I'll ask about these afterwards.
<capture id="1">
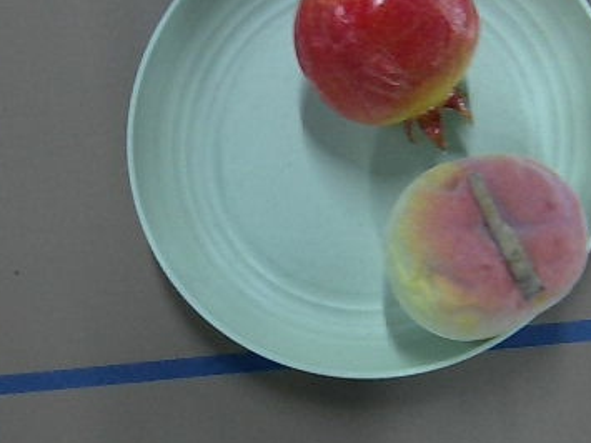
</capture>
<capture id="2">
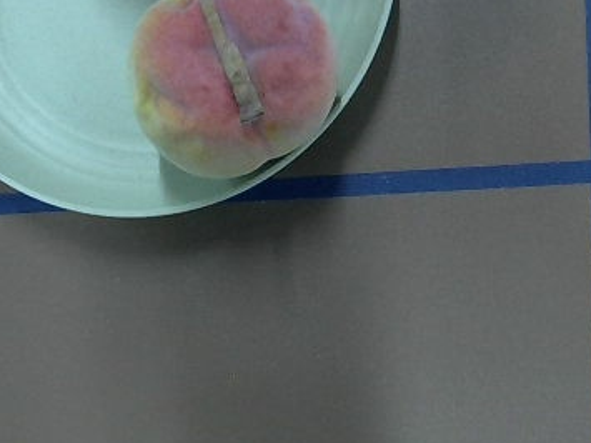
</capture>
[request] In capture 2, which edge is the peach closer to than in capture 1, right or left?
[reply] left
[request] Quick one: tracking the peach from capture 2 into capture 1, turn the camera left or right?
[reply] right
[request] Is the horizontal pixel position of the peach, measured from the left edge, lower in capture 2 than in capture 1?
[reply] yes
